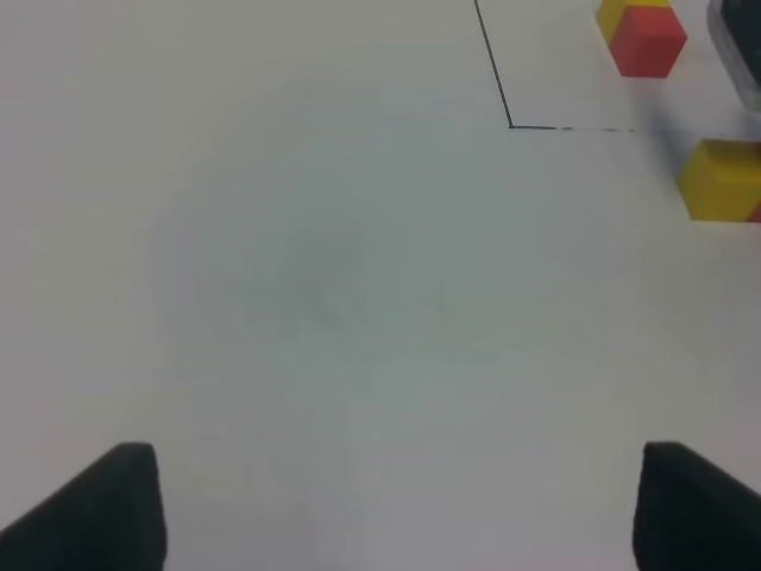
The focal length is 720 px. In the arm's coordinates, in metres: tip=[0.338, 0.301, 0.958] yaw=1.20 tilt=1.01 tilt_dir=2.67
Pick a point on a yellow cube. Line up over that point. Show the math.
Yellow cube: pixel (721, 177)
Going straight down, the gripper lands: below the picture
Gap right in the picture ≈ 0.252 m
Gap up in the picture ≈ 0.282 m
Picture right, in the arm's axes = (cos(yaw), sin(yaw)) = (cos(1.20), sin(1.20)) = (0.362, 0.932)
Picture up, in the arm's axes = (-sin(yaw), cos(yaw)) = (-0.932, 0.362)
Move = gap right × picture right + gap up × picture up = 0.252 × (0.362, 0.932) + 0.282 × (-0.932, 0.362) = (-0.172, 0.337) m
Goal = tip + move = (0.338, 0.301) + (-0.172, 0.337) = (0.166, 0.638) m
Distance to move = √((-0.172)² + 0.337²) = 0.378 m
Lined up before the move (within 0.02 m)? 0.378 ≥ 0.02, so no
